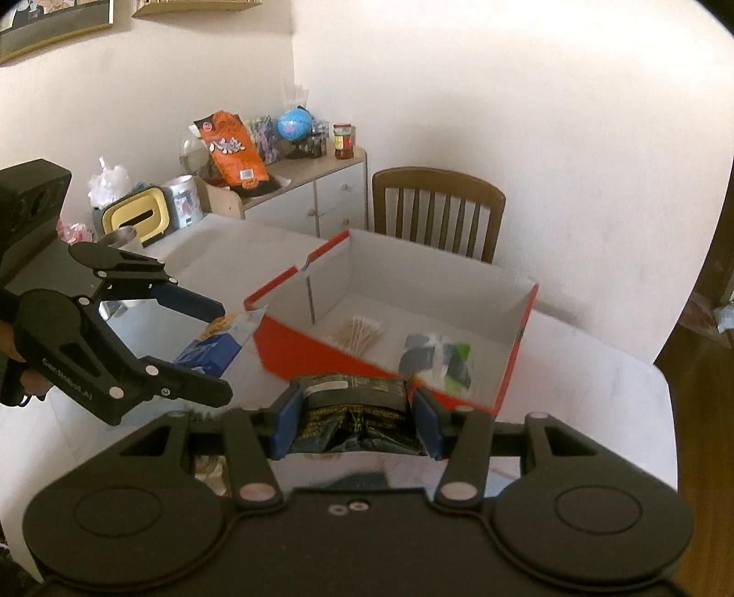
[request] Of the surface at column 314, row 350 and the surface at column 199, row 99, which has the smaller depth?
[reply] surface at column 314, row 350
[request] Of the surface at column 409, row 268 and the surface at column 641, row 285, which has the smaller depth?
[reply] surface at column 409, row 268
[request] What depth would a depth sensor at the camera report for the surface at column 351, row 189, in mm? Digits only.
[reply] 1225
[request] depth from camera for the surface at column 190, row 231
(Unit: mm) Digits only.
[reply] 807
